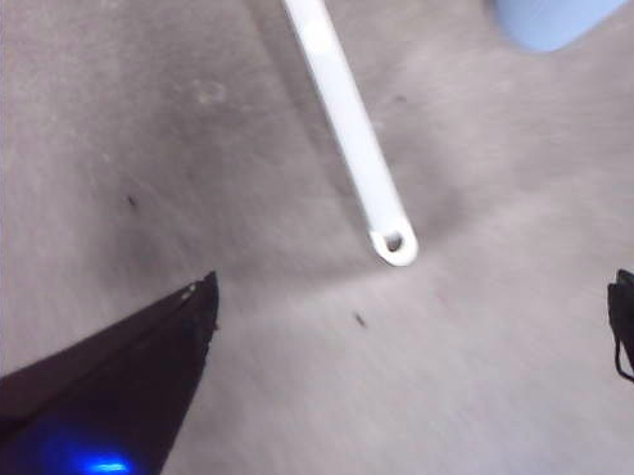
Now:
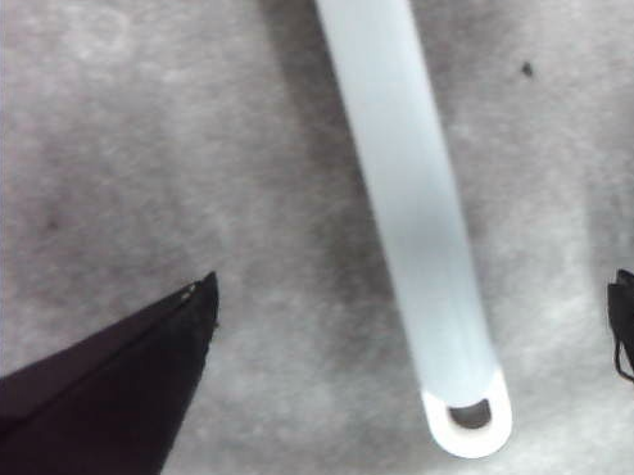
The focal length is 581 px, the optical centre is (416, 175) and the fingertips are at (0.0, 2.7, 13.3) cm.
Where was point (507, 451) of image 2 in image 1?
[415, 262]
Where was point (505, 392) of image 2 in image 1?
[410, 229]
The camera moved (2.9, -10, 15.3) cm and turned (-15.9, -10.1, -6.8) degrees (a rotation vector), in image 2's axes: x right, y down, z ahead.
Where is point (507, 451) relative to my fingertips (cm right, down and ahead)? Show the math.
In image 1: (415, 262)
Lens distortion: small
Corrected for the turn = (415, 262) rotated by (15.9, 10.1, 6.8) degrees = (518, 105)
Parallax in y = 105 − 451 = -346 px
Pixels from centre = 105 − 175 = -70 px
Depth = (focal length × move down − pixels from centre × move ahead) / parallax = (581 × (-10) − (-70) × 15.3) / (-346) = (-5810 − (-1071)) / (-346) = -4739 / (-346) = 13.7 cm
Right of the camera = (x − centre x) × depth / focal length = (507 − 416) × 13.7 / 581 = 2.1 cm
Down from the camera = (y − centre y) × depth / focal length = (451 − 175) × 13.7 / 581 = 6.5 cm
From the fingertips = (right, down, depth) − fingertips = (2.1, 6.5, 13.7) − (0.0, 2.7, 13.3) = (2.1, 3.8, 0.4) cm
Between the fingers? no
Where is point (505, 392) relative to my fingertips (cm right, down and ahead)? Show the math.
In image 1: (410, 229)
Lens distortion: small
Corrected for the turn = (410, 229) rotated by (15.9, 10.1, 6.8) degrees = (518, 71)
Parallax in y = 71 − 392 = -321 px
Pixels from centre = 71 − 175 = -104 px
Depth = (focal length × move down − pixels from centre × move ahead) / parallax = (581 × (-10) − (-104) × 15.3) / (-321) = (-5810 − (-1591.2)) / (-321) = -4218.8 / (-321) = 13.1 cm
Right of the camera = (x − centre x) × depth / focal length = (505 − 416) × 13.1 / 581 = 2.0 cm
Down from the camera = (y − centre y) × depth / focal length = (392 − 175) × 13.1 / 581 = 4.9 cm
From the fingertips = (right, down, depth) − fingertips = (2.0, 4.9, 13.1) − (0.0, 2.7, 13.3) = (2.0, 2.2, -0.2) cm
Between the fingers? no
